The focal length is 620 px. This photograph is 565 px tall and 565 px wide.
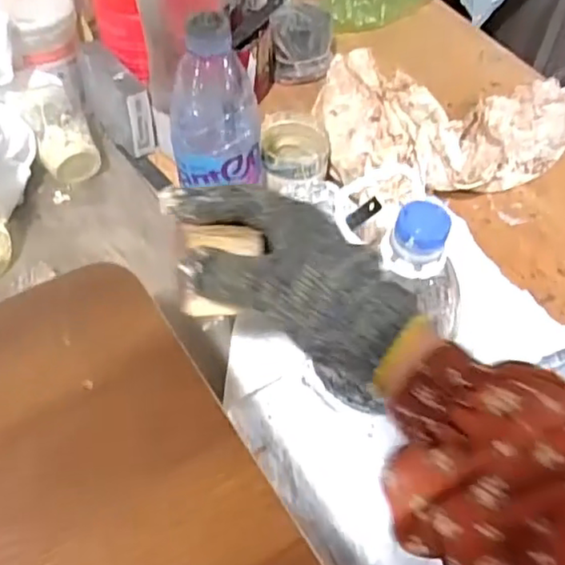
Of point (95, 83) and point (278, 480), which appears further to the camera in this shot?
point (95, 83)

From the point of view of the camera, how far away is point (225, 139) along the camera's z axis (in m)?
0.47

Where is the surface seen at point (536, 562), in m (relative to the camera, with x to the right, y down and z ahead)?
(0.113, 0.125, 0.268)

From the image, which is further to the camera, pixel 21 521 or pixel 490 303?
pixel 490 303

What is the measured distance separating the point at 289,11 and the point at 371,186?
0.23 meters

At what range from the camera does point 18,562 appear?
282 millimetres

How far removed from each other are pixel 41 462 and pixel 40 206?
1.072ft

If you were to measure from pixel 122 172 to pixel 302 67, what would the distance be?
222mm

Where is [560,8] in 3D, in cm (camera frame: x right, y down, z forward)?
(47.0, -46.1, 108.3)

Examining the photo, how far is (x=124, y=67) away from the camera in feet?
1.95

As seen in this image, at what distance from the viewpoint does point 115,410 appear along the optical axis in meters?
0.33

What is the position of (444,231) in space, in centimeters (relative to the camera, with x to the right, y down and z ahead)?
(9.3, -2.9, 35.8)

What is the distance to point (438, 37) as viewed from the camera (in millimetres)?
739

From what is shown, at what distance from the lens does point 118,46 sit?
1.960ft

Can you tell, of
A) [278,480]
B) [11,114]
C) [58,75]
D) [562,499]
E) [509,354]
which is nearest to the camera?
[562,499]

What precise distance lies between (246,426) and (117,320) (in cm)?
14.1

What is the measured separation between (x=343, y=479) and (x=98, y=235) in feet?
1.00

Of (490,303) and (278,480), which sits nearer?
(278,480)

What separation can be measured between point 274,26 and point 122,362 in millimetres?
431

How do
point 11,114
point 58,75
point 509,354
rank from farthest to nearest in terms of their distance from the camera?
point 58,75, point 11,114, point 509,354

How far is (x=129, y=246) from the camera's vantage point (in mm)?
554

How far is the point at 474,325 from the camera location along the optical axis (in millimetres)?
518

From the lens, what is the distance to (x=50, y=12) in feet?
1.94
